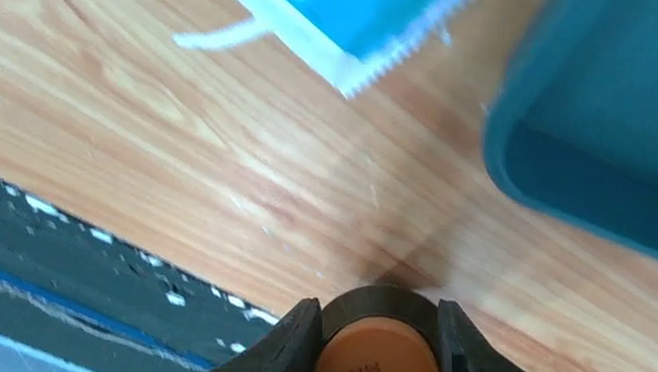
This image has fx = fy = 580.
In camera coordinates, the spot at x=65, y=154 has a depth of 8.0 inches.
The spot at x=325, y=73 has a depth from the camera of 6.2 inches.
The camera sees the spot at x=91, y=42 at a depth of 6.7 inches.
Between the spot at x=14, y=278 and the spot at x=81, y=197, the one closer to the camera is the spot at x=81, y=197.
Between the spot at x=332, y=371 and the spot at x=15, y=194, the nearer to the camera turns out to be the spot at x=332, y=371.
The spot at x=325, y=73 lies at a distance from the spot at x=81, y=197 of about 4.4 inches.
The distance separating the spot at x=15, y=194 and the spot at x=332, y=371 is roughly 6.2 inches.
